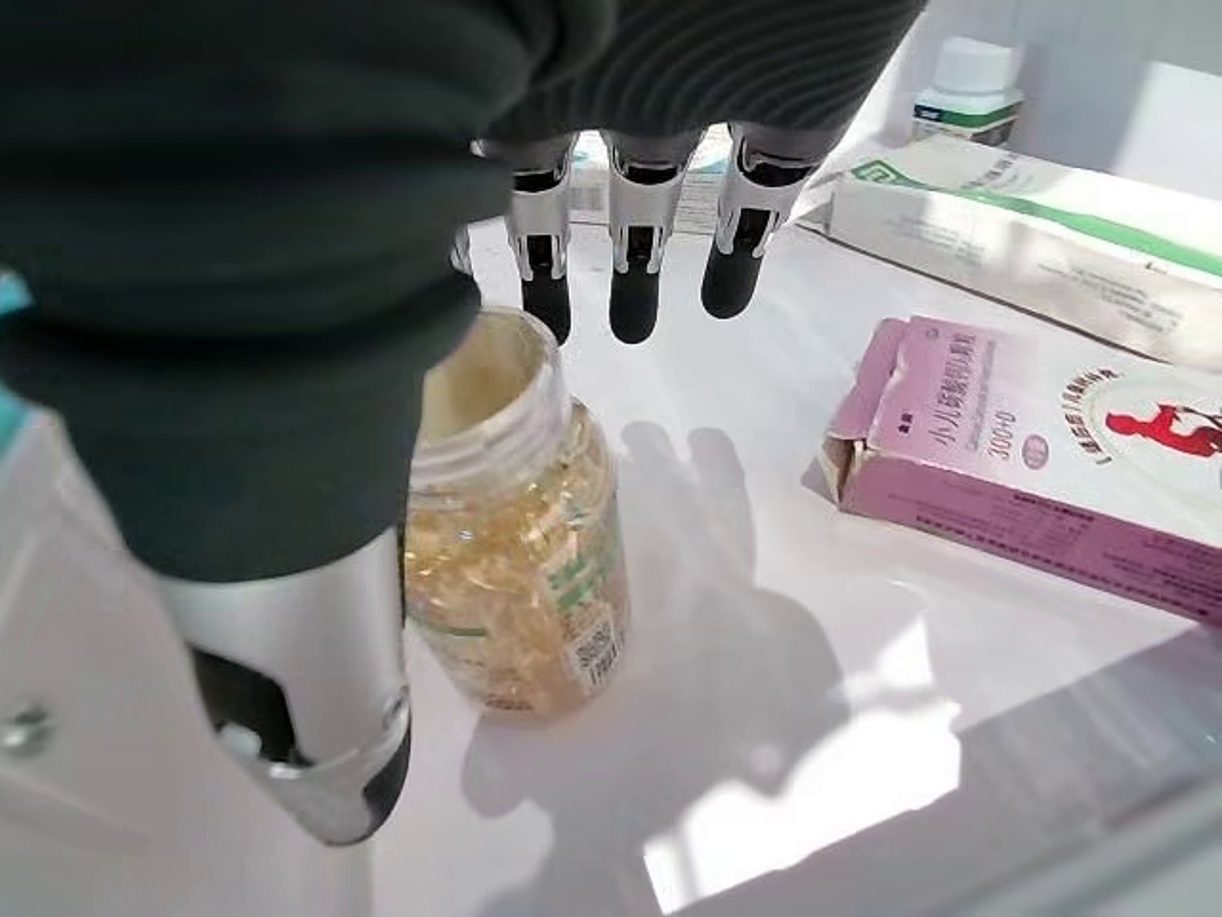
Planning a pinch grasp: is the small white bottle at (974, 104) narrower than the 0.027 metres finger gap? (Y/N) N
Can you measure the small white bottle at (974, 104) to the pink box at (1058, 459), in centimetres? 24.6 centimetres
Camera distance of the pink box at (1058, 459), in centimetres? 16.8 centimetres
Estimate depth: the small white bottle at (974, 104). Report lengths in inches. 12.2 inches
